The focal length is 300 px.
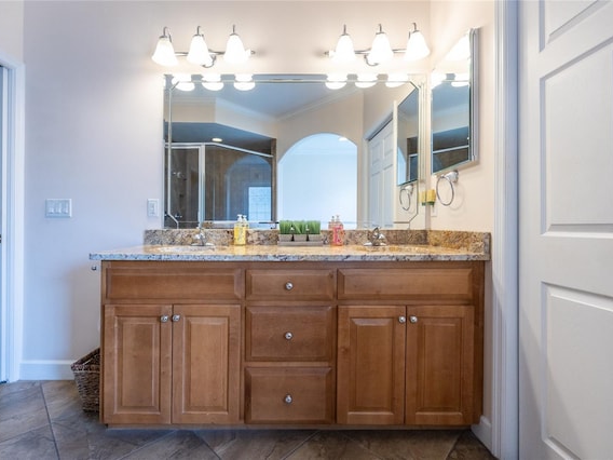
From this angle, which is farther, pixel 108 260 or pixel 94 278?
pixel 94 278

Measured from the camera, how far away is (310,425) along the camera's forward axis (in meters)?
1.37

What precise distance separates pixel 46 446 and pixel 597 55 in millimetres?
2554

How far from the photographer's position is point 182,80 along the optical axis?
189 cm

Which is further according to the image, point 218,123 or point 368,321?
point 218,123

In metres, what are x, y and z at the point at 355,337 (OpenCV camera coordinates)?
(0.22, 0.48, 1.35)

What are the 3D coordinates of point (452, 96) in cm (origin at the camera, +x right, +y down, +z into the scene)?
(76, -70, 159)

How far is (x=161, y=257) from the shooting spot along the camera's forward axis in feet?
4.32

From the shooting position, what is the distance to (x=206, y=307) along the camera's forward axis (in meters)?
1.33

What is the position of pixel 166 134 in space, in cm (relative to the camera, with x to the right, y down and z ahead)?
(-88, -60, 190)

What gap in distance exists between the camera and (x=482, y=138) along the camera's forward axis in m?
1.40

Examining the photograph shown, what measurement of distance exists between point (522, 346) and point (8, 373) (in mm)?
2782

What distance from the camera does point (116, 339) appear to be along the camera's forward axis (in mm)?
1325

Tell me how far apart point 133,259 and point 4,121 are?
4.56 feet

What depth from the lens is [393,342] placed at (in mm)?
1348

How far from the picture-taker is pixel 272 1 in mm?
1926

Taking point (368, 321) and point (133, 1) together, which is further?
point (133, 1)

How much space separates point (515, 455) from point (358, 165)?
1.59 metres

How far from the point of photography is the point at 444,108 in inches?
65.6

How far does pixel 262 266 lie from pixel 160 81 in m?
1.42

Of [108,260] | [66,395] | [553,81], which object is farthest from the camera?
[66,395]

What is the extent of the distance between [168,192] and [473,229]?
5.68ft

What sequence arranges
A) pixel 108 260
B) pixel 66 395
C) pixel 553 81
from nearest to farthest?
pixel 553 81 < pixel 108 260 < pixel 66 395
